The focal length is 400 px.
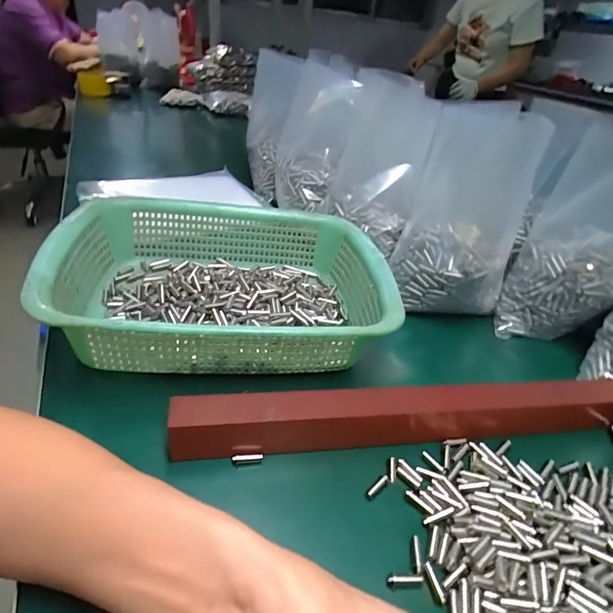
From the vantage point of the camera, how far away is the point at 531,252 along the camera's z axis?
458 mm

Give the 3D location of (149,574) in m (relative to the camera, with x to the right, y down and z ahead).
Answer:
(-0.068, 0.116, 0.174)

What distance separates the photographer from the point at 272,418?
10.75 inches

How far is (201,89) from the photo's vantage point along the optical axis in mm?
1272

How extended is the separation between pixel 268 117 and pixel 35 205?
1.84 metres

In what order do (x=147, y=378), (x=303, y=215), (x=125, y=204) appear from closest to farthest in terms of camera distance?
(x=147, y=378) → (x=125, y=204) → (x=303, y=215)

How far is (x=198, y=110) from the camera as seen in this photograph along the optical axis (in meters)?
1.25

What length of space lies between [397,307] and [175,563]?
0.819ft

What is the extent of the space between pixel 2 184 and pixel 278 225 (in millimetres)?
2094

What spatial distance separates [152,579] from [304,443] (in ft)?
0.46

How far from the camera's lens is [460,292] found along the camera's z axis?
43.7 centimetres

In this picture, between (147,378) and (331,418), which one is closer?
(331,418)

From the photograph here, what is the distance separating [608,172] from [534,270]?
11.4 cm

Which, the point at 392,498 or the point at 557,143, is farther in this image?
the point at 557,143

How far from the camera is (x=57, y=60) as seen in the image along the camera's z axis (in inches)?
58.63

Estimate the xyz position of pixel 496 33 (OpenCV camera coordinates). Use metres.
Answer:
(0.698, -1.005, 1.479)

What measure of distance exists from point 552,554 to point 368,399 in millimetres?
148

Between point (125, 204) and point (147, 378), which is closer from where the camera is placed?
point (147, 378)

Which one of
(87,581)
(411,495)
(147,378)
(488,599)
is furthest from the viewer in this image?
(147,378)

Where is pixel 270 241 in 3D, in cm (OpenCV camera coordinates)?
(-4.4, -7.8, 48.3)

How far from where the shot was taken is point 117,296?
39.8cm

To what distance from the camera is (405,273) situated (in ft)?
1.49

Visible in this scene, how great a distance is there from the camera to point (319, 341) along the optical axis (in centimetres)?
33.0
